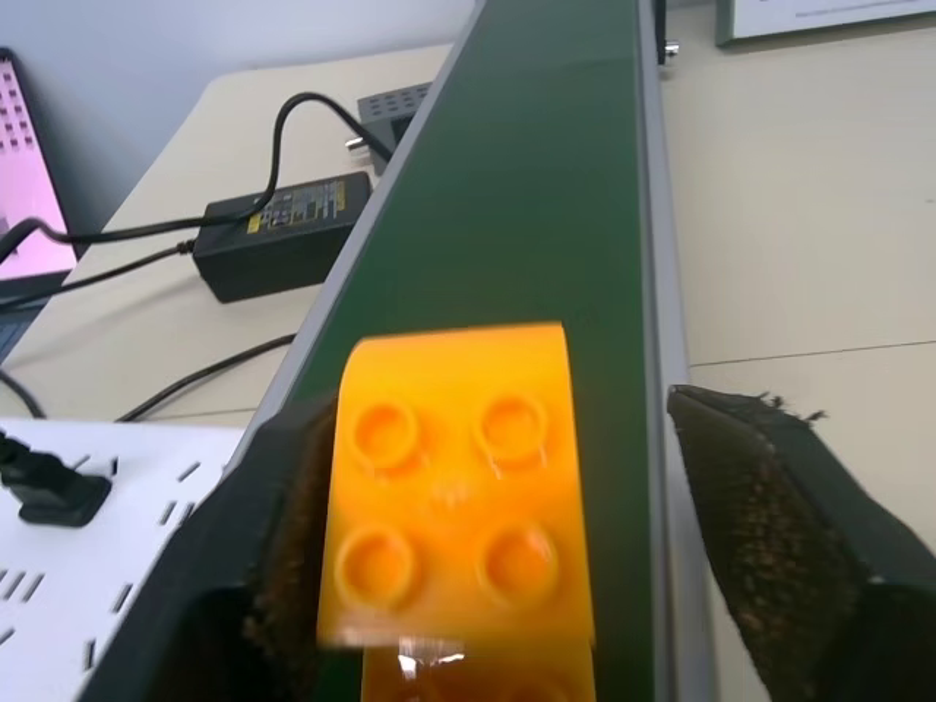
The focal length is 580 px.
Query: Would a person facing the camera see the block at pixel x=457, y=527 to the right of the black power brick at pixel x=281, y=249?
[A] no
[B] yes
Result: A
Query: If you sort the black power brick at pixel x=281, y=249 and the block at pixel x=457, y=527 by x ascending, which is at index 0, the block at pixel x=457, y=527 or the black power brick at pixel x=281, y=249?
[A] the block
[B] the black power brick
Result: B
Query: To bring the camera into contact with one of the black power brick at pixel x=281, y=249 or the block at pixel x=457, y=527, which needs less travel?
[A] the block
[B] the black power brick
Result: A
